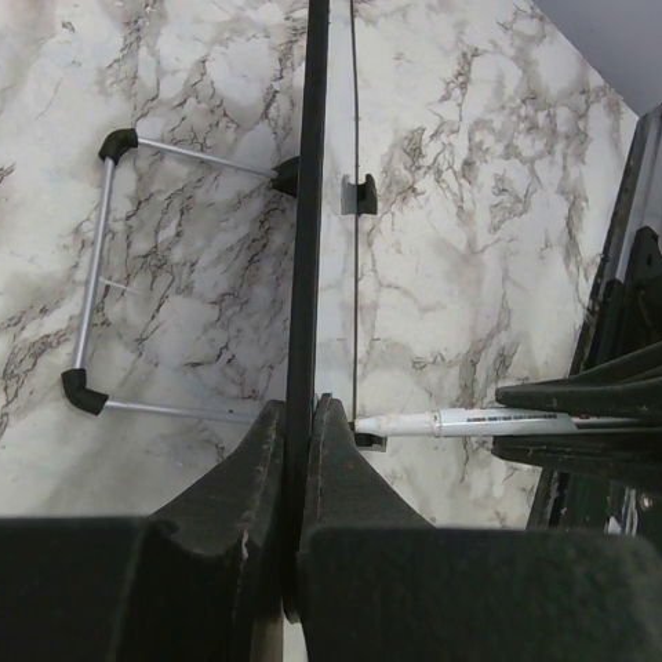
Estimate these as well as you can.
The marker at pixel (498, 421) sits 8 centimeters from the gripper's fingertips.
